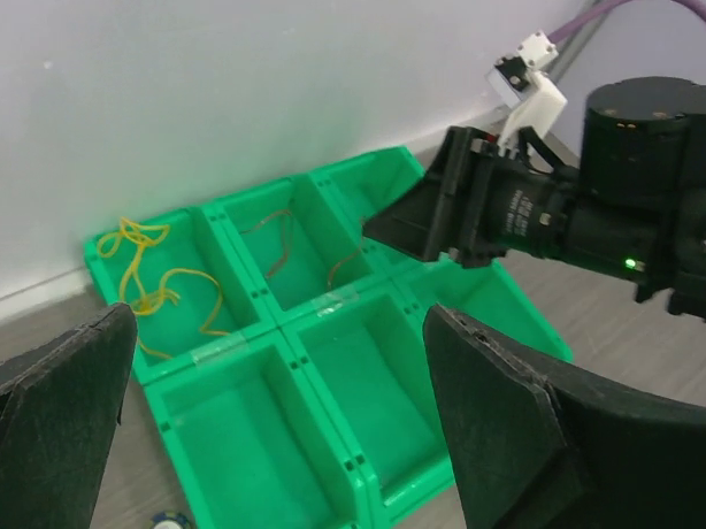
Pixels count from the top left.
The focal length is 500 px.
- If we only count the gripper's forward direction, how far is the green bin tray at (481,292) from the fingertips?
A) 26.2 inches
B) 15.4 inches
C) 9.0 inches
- C)
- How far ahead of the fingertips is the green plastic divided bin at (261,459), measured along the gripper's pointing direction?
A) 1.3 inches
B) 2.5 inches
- B)
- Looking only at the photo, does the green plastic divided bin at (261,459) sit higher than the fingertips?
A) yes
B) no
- B)
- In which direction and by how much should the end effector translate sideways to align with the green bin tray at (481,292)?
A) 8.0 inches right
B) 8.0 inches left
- A)
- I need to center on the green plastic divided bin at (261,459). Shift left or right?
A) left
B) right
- A)
